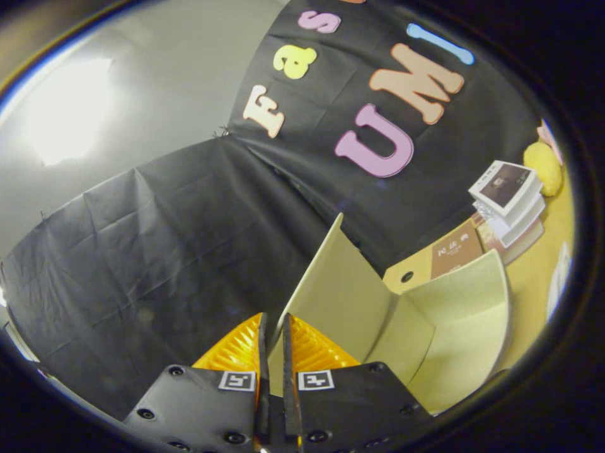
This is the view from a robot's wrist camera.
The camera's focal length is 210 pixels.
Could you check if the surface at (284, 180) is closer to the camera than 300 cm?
yes

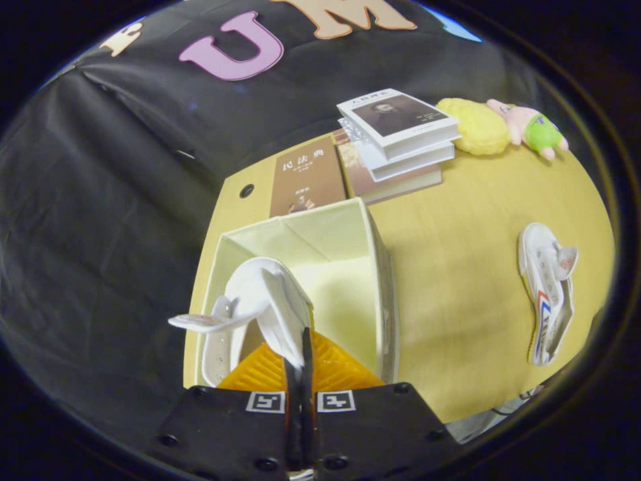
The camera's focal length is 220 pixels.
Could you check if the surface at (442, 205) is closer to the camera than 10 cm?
no

